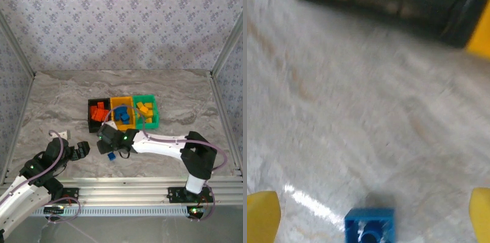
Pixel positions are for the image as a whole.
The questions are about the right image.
What forward distance along the tool axis separates the fingertips from the blue lego at x=370, y=235, in centimeters? Roughly is fine. Answer in a sentence.
In the pointing direction, the distance still to close between the jaws and the blue lego at x=370, y=235 is 3 cm.
Is the blue lego at x=370, y=235 within 2.8 cm of the gripper's line of approach? Answer yes or no.
No.
